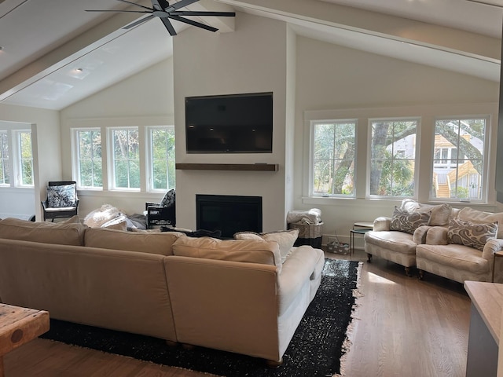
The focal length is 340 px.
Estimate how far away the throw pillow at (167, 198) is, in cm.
609.4
